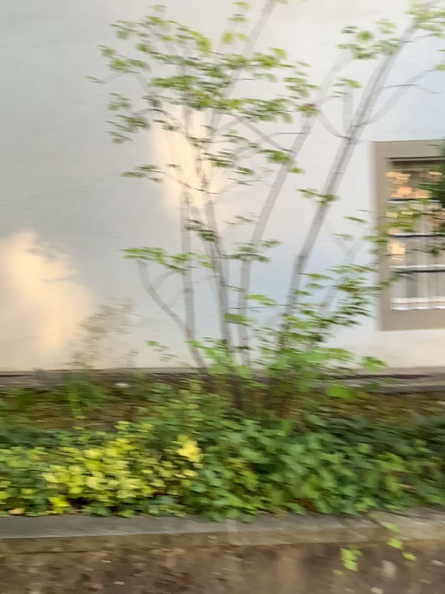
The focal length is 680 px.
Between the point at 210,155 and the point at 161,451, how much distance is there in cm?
150

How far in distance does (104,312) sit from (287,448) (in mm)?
2629

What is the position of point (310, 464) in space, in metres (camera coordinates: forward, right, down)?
(2.53, 0.32, 0.61)

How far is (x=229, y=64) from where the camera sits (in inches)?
111

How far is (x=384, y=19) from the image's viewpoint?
308cm

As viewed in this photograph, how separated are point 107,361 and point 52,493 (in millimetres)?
2547

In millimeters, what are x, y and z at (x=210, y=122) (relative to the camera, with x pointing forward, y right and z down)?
(3314, -60, -852)

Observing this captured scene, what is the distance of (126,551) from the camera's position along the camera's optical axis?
7.24ft

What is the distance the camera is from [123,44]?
3.33 metres

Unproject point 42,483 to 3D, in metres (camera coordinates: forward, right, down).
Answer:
(2.40, -0.63, 0.65)

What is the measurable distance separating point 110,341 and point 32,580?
2.81 meters

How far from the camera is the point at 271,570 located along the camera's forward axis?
226 cm

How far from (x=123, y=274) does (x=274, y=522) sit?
287 centimetres

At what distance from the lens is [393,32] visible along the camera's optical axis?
2878 mm

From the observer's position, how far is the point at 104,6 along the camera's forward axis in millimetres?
3398

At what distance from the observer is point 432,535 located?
2.30m

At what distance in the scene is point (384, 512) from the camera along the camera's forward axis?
7.64ft
